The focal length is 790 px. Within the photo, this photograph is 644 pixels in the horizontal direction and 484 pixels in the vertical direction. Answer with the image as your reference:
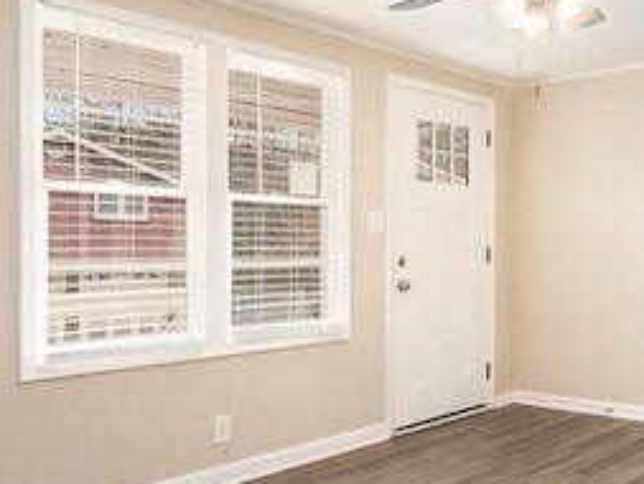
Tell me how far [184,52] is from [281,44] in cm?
55

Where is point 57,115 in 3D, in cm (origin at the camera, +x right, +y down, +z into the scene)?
(-103, -50, 360)

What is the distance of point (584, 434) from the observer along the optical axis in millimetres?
4581

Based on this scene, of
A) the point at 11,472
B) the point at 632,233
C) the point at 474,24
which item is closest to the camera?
the point at 11,472

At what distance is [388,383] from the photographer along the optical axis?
4766 millimetres

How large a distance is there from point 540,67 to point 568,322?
1.78m

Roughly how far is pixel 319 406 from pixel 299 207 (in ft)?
3.58

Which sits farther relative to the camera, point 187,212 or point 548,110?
point 548,110

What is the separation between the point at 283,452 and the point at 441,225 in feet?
5.98

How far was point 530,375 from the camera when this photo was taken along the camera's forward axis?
5575mm

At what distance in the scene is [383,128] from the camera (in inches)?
189

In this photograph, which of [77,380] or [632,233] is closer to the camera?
[77,380]

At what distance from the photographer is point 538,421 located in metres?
4.98

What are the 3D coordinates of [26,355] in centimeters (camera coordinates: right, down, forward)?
(-111, 46, 345)

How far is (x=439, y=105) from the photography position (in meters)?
5.16

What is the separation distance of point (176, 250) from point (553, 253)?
2.75 m

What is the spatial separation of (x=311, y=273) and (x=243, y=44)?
1.24 m

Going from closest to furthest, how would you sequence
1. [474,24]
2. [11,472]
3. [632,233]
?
[11,472], [474,24], [632,233]

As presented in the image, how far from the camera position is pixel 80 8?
143 inches

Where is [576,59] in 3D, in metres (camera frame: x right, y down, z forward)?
(1.64, -1.19, 4.92)

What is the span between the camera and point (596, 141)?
520 cm

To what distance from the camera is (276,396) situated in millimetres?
4223

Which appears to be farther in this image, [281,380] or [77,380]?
[281,380]
